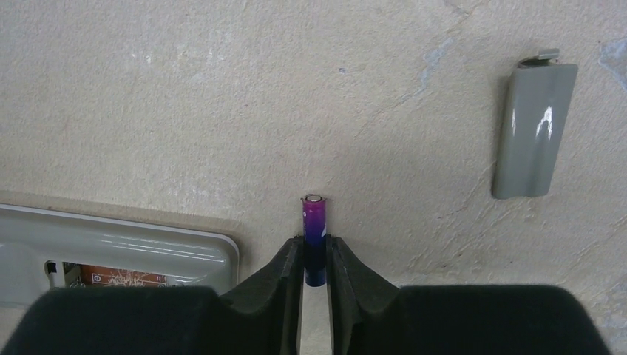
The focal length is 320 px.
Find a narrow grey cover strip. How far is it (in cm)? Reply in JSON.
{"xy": [534, 129], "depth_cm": 12.9}
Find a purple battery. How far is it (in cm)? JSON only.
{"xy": [313, 222], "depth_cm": 14.0}
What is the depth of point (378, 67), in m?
0.129
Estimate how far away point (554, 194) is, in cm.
14.3
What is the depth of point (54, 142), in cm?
14.1
